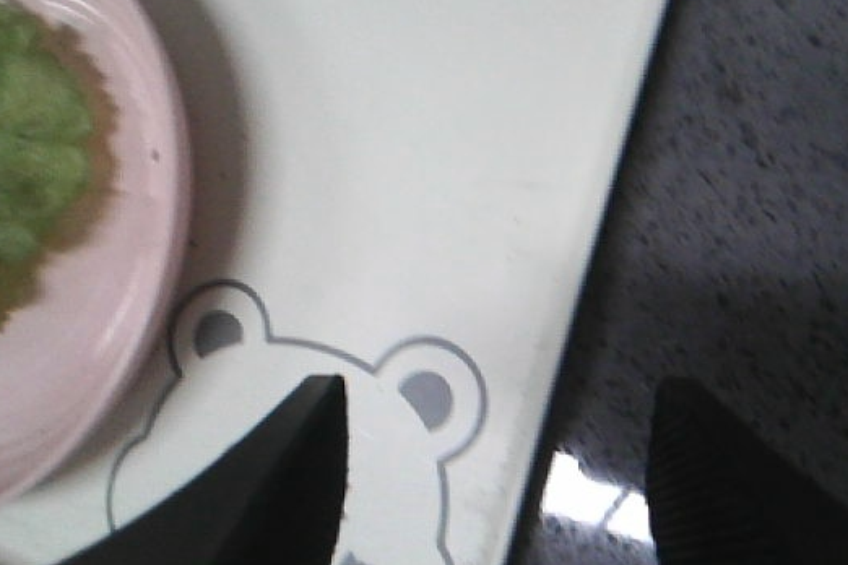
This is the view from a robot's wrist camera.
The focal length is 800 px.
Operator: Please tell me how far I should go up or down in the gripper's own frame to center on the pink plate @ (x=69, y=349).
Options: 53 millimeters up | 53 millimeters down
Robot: 53 millimeters down
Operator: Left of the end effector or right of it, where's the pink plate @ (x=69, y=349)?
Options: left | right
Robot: left
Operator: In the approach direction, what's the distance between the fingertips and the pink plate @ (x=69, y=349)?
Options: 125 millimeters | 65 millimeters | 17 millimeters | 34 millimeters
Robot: 125 millimeters
